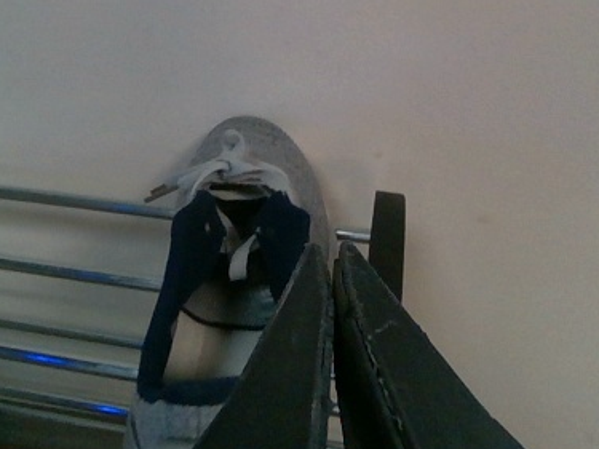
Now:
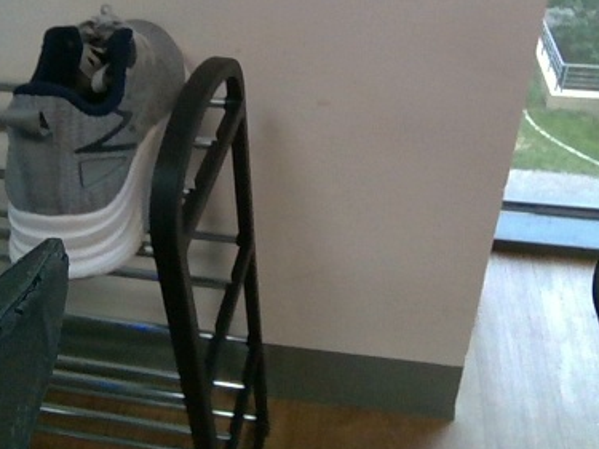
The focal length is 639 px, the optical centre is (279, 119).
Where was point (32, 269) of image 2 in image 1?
on the gripper
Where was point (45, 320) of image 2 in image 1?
on the gripper
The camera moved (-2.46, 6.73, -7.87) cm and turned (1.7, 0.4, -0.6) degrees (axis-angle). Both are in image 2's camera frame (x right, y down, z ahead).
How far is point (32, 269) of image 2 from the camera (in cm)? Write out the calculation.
Same point in image 1: it moves with the camera, so can't triangulate
Depth by eye ≈ 8.9 cm
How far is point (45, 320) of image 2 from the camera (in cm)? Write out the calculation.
Same point in image 1: it moves with the camera, so can't triangulate
Depth by eye ≈ 9.0 cm
